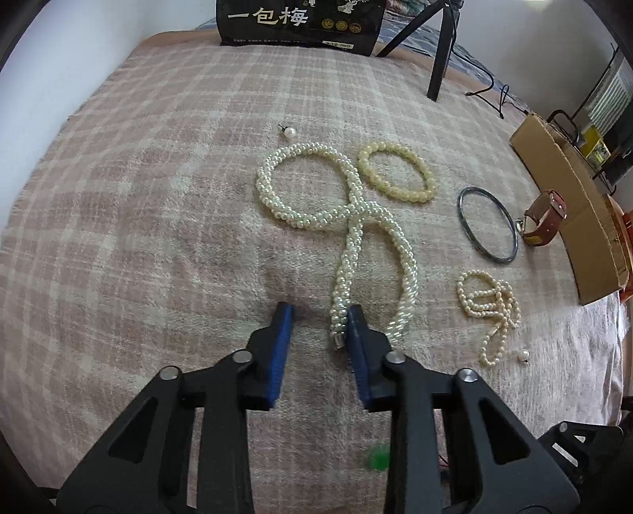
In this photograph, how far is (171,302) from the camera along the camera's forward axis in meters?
0.107

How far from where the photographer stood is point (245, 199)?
0.137 m

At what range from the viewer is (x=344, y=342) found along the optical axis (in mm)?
112

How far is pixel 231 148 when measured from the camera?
0.504ft

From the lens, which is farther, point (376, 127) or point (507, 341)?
point (376, 127)

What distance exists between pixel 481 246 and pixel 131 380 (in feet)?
0.774

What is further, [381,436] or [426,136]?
[426,136]

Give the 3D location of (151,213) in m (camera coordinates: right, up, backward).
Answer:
(-0.101, 0.022, -0.123)

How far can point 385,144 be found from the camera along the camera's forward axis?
0.579ft

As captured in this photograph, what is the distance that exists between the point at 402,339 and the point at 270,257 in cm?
8.3

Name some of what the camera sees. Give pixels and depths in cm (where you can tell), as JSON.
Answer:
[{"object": "plaid blanket", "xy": [138, 197], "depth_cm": 12.5}, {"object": "thick pearl rope necklace", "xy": [357, 211]}]

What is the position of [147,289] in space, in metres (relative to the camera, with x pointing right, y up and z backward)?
(-0.091, -0.021, -0.106)

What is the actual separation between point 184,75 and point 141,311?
259mm

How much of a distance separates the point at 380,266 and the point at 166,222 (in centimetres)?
12.7

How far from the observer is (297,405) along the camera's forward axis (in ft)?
0.321

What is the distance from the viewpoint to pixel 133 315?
0.099m

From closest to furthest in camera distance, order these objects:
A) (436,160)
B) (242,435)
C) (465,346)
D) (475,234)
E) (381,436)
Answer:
(242,435) → (381,436) → (465,346) → (475,234) → (436,160)

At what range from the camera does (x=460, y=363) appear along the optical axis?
0.116 m
